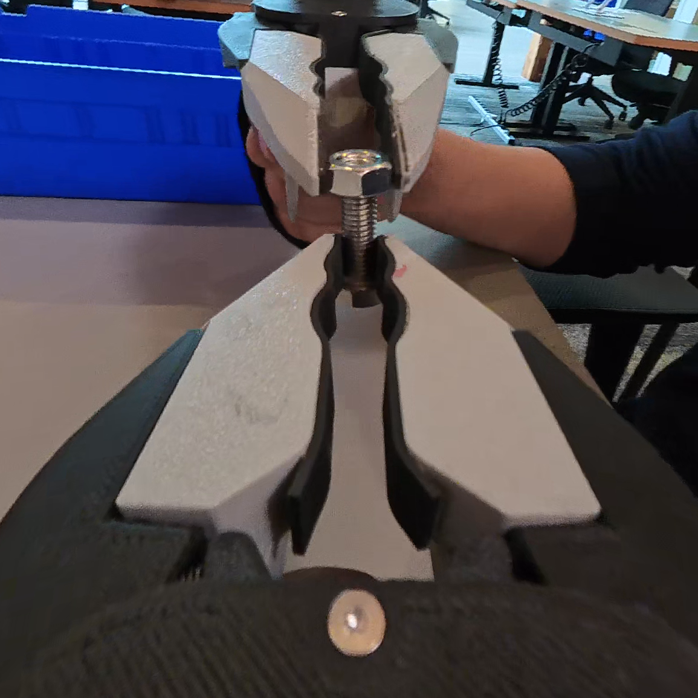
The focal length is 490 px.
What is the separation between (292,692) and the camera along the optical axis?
0.050 meters

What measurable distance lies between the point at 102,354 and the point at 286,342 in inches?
7.94

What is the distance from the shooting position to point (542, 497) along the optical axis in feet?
0.225

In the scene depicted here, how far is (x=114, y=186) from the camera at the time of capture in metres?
0.365

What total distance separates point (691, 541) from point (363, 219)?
0.093 meters

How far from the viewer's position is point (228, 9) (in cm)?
141.6

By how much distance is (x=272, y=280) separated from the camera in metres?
0.109

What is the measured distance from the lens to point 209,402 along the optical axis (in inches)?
3.24

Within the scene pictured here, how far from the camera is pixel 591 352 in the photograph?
1.726 feet

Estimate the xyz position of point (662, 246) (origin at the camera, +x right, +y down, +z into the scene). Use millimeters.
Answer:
(227, -77, 338)

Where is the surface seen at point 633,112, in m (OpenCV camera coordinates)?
(2.087, -1.749, 3.286)

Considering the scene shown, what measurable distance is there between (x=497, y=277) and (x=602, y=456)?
0.276 m

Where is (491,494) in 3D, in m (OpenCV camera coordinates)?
(0.020, 0.019, 0.069)

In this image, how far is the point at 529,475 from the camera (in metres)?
0.071

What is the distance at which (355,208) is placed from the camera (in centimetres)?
12.3
